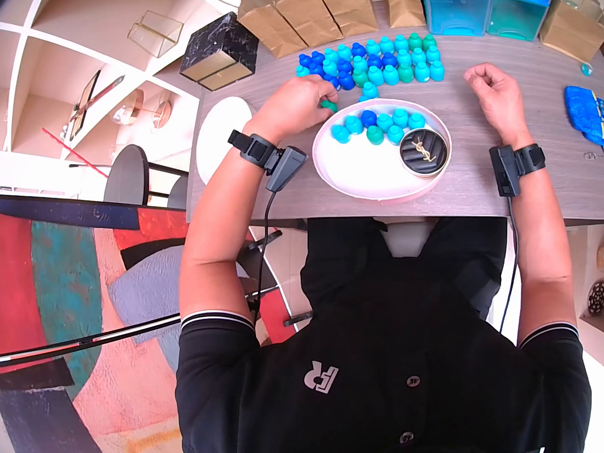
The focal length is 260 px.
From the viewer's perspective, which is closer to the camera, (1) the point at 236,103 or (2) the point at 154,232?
(1) the point at 236,103

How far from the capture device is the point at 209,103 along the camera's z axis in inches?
22.54

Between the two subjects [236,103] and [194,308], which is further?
[236,103]

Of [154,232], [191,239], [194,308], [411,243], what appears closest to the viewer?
[194,308]

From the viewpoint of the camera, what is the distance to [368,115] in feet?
1.189

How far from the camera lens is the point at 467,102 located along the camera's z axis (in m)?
0.327

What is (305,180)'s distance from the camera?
44.8 centimetres

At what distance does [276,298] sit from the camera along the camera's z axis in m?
1.128

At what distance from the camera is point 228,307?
28.3cm

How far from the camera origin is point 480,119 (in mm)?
321

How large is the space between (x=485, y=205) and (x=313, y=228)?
0.395 meters

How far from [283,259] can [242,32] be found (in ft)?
3.161

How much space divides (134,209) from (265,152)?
650mm

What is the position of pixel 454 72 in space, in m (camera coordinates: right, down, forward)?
(0.256, -0.271, 0.330)

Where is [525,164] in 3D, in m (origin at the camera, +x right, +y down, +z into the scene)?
(0.298, -0.087, 0.243)

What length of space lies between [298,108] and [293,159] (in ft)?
0.237

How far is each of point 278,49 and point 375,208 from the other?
1.315ft

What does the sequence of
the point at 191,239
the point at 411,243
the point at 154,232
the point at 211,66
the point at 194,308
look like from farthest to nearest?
the point at 154,232 > the point at 411,243 > the point at 211,66 > the point at 191,239 > the point at 194,308

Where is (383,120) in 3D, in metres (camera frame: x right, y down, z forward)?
(0.120, -0.161, 0.353)

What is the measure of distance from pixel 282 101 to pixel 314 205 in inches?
7.21

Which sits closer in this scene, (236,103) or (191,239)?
(191,239)

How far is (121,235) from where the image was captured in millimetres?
635

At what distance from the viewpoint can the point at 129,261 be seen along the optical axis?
622mm
